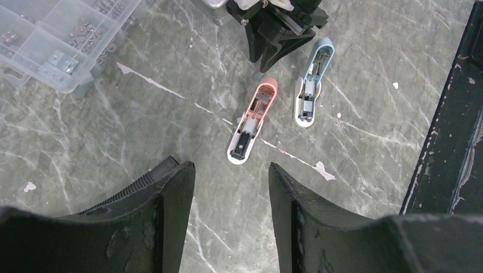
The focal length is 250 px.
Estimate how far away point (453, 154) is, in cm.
35.9
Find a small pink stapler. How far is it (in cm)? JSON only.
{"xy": [250, 124], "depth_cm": 30.8}
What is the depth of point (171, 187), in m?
0.101
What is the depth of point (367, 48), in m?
0.370
